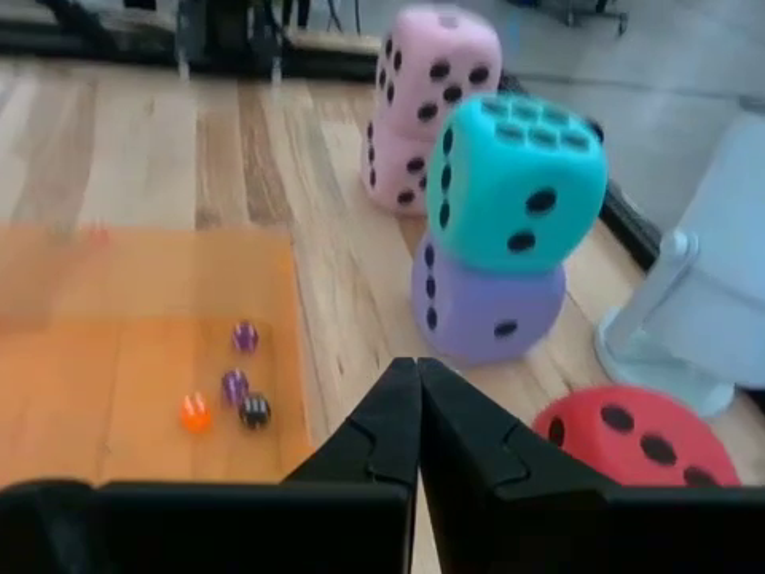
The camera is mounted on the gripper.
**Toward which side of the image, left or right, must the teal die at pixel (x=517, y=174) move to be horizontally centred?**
left

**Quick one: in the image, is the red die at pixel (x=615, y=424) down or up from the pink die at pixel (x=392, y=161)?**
down

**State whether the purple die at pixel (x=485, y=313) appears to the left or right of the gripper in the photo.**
right

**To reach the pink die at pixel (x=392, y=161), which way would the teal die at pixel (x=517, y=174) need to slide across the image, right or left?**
left

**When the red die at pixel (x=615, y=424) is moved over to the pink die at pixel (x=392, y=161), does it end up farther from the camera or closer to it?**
farther

